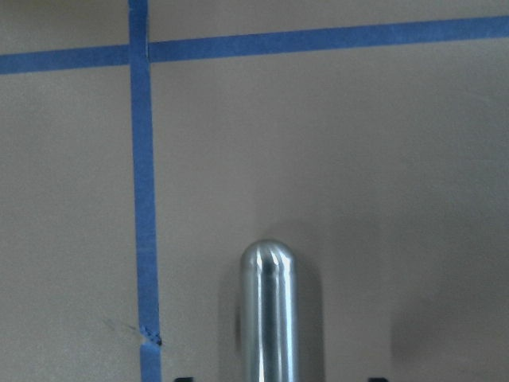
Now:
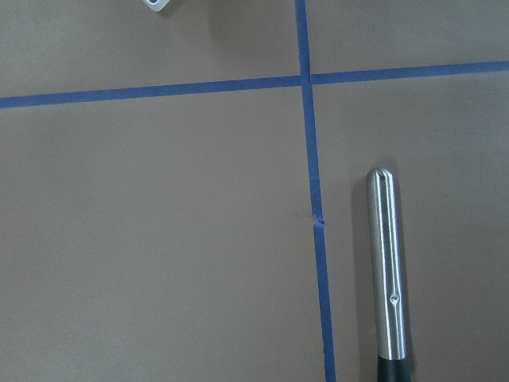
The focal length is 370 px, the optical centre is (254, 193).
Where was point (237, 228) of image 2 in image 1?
out of view
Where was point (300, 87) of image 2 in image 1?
[127, 69]
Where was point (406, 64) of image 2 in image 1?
[346, 19]
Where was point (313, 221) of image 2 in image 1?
[141, 339]
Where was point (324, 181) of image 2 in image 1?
[165, 257]
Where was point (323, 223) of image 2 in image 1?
[159, 343]
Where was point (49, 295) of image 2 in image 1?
out of view
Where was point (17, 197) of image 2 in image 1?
out of view
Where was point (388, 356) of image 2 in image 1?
out of view
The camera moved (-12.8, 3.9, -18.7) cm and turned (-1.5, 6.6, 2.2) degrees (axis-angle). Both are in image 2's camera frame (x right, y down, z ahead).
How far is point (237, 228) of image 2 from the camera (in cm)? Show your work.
Same point in image 1: out of view, so can't triangulate
Estimated depth: about 35.5 cm
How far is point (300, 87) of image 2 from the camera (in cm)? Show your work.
Same point in image 1: (127, 69)
Lens distortion: small
Corrected for the turn = (127, 69) rotated by (1.5, -6.6, -2.2) degrees = (70, 58)
Parallax in x = 70 - 300 = -230 px
Pixels from centre = 70 - 254 = -184 px
Depth = (focal length * move right - pixels from centre * move ahead) / parallax = (370 * (-12.8) - (-184) * (-18.7)) / (-230) = (-4736 - 3440.8) / (-230) = -8176.8 / (-230) = 35.6 cm
